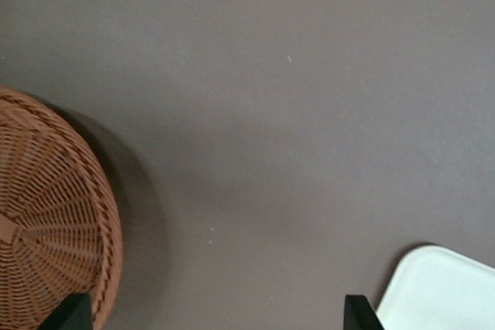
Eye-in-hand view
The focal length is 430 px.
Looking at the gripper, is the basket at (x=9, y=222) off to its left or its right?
Left

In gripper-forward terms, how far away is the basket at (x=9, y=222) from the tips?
10.8 inches

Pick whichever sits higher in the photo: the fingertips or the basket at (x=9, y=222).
The basket at (x=9, y=222)

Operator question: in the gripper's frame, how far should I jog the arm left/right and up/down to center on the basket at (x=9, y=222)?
Left by 9.4 inches, down by 2.2 inches

